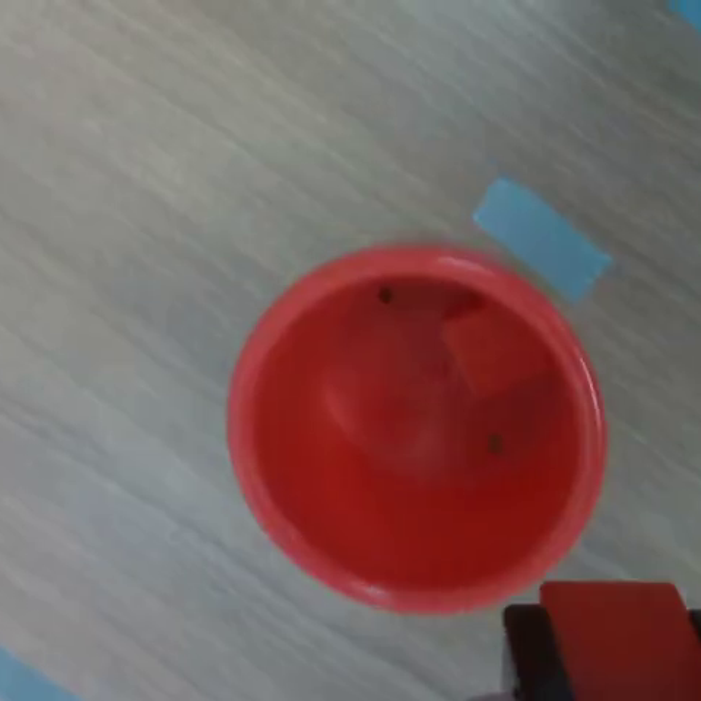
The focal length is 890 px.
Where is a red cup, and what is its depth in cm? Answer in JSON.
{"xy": [416, 434], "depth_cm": 29.3}
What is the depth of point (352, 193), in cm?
28.2
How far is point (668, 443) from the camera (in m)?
0.291
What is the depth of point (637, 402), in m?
0.289
